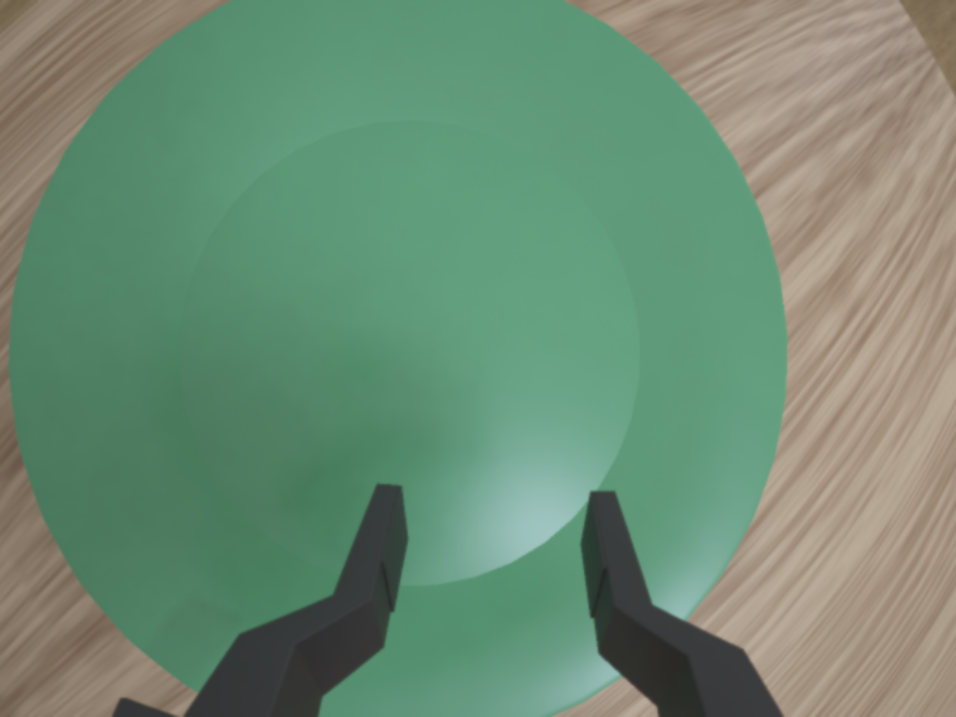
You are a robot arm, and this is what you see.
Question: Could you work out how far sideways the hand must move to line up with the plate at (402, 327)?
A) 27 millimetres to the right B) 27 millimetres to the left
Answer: B

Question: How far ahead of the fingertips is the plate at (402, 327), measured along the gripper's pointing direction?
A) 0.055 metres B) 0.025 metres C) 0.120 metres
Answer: A

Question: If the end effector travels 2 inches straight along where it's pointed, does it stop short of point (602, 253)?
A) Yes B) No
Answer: A

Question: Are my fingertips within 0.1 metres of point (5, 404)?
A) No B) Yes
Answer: A

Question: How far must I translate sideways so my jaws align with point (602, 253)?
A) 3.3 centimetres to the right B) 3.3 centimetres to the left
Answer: A

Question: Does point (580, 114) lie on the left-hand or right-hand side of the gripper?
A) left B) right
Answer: B

